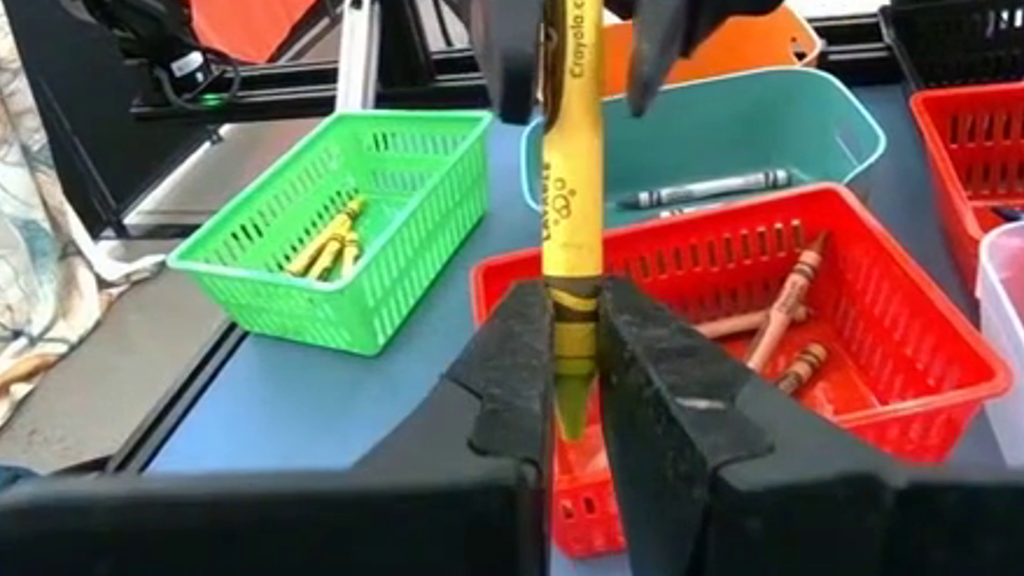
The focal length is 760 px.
<question>Tell me if the green basket at column 400, row 157 is wider than 40 centimetres.</question>
<answer>No</answer>
<question>what's the real distance the red basket at column 913, row 371 to the green basket at column 400, row 157</question>
<answer>29.6 centimetres</answer>
<question>For this image, determine the depth of the yellow crayon at column 577, row 376.</question>
<answer>10.4 centimetres</answer>
